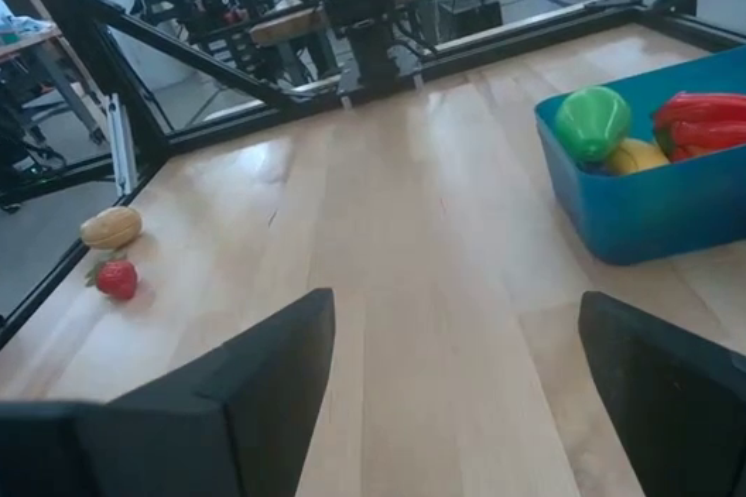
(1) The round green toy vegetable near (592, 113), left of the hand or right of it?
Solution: right
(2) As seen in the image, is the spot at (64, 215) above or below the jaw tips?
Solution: above
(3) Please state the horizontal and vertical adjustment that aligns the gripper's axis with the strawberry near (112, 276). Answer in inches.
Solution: 10.7 in to the left / 4.2 in down
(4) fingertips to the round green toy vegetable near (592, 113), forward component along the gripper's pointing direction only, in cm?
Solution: 22.1 cm
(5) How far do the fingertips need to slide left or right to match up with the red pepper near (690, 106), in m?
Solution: 0.160 m to the right
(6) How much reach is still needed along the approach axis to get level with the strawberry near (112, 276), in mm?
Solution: 262 mm
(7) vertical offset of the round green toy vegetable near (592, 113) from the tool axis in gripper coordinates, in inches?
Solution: 1.3 in up
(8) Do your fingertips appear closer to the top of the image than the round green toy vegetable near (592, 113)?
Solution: no
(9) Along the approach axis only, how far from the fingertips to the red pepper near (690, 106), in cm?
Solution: 19.9 cm
